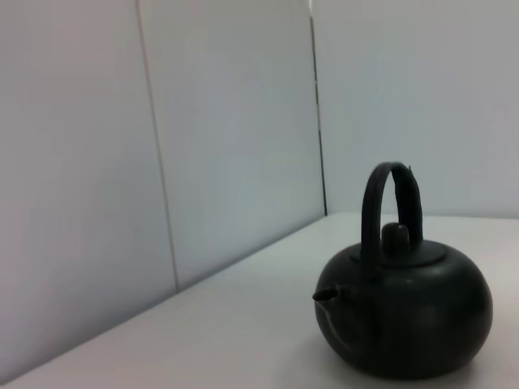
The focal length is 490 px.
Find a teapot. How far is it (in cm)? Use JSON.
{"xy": [405, 313], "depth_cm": 34.2}
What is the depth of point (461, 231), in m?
0.737
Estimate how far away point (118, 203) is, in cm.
54.8
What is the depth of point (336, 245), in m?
0.730
